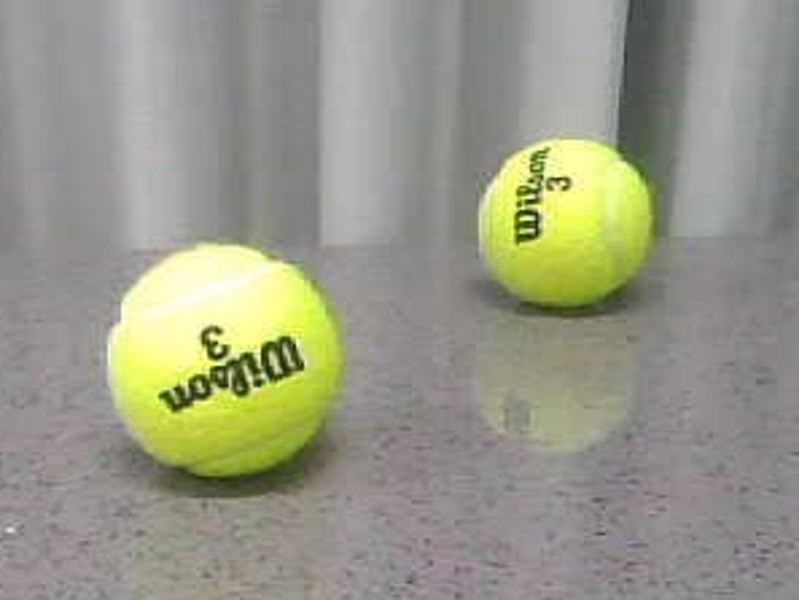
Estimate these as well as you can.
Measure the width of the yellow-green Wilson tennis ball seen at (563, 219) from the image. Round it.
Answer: approx. 6cm
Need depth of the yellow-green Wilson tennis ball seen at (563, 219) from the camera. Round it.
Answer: approx. 48cm
